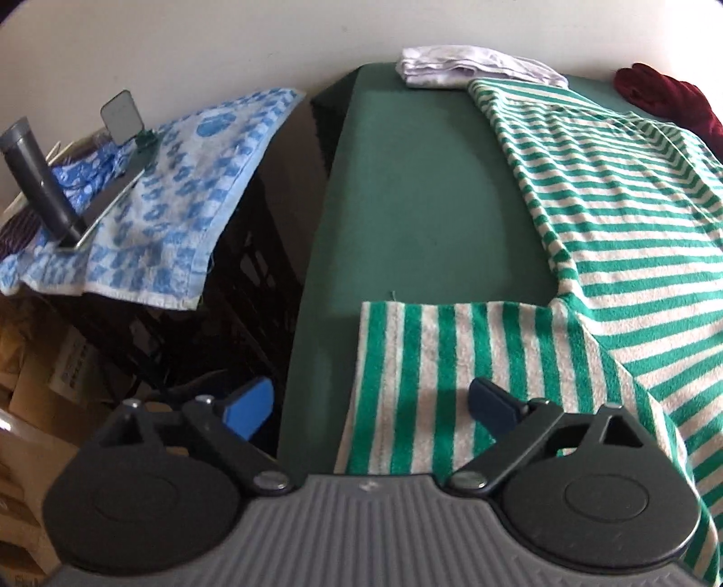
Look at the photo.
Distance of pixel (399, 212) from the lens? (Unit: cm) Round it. 24
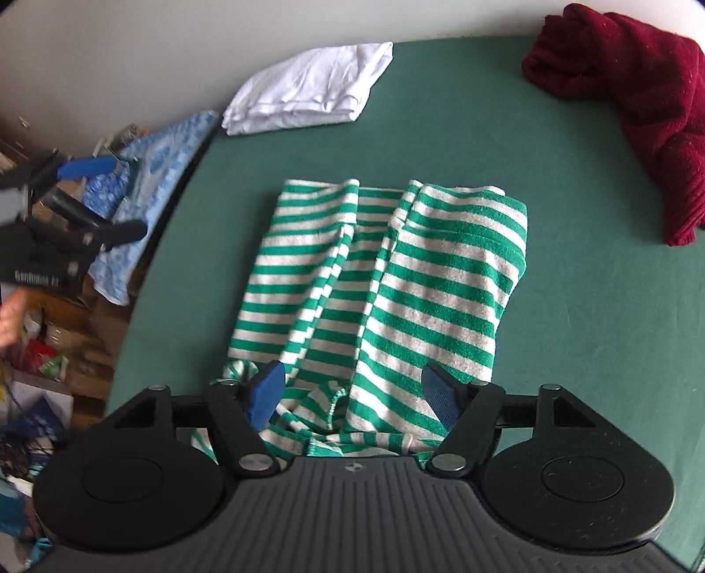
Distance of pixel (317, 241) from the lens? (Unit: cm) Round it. 31
